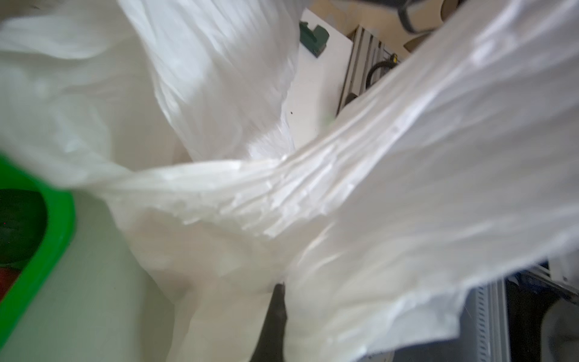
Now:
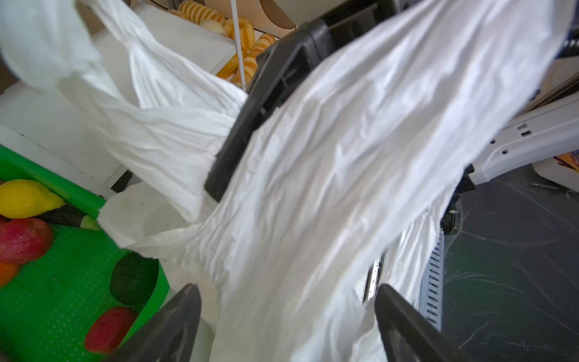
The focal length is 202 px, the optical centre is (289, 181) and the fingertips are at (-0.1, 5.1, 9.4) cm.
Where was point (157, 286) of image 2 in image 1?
[49, 233]
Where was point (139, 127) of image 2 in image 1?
out of view
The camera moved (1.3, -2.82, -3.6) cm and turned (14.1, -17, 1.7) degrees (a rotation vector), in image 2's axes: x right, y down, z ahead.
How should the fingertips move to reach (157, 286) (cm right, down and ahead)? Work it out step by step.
Match in image 1: (49, 233)
Lens distortion: small, but non-square pixels can throw off triangulation
Depth by eye: about 24.7 cm
Right of the camera: about -16.1 cm
Down from the camera: about 12.0 cm
Offset = (right, down, depth) - fingertips = (-16.1, 12.0, 24.7) - (-0.1, 5.1, 9.4) = (-16.0, 6.9, 15.3) cm
Between the fingers? no
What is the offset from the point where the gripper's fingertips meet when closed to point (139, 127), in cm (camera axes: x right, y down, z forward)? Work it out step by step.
Match in image 1: out of view, so can't triangulate
Depth by eye: about 8.7 cm
Right of the camera = (x - centre x) * depth / focal length = (139 - 289) * 8.7 / 202 = -6.5 cm
Down from the camera = (y - centre y) * depth / focal length = (127 - 181) * 8.7 / 202 = -2.3 cm
Offset = (right, down, depth) - fingertips = (-6.5, -2.3, 8.7) - (-0.1, 5.1, 9.4) = (-6.4, -7.4, -0.7) cm
Between the fingers? no
